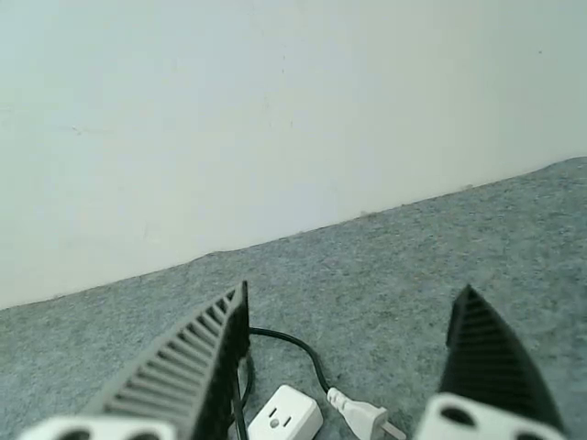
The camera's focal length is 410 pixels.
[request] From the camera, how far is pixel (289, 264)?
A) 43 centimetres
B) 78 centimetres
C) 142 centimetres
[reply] A) 43 centimetres
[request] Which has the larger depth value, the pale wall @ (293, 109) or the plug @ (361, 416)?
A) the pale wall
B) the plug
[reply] A) the pale wall
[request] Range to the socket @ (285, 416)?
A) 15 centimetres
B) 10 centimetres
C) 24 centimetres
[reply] C) 24 centimetres
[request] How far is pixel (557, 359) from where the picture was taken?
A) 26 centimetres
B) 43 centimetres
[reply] A) 26 centimetres
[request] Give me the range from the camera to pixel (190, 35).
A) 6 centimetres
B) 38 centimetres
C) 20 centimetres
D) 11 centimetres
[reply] B) 38 centimetres
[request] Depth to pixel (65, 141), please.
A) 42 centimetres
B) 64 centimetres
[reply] A) 42 centimetres
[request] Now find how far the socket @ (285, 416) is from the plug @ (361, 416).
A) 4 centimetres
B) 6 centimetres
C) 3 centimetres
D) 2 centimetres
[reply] A) 4 centimetres
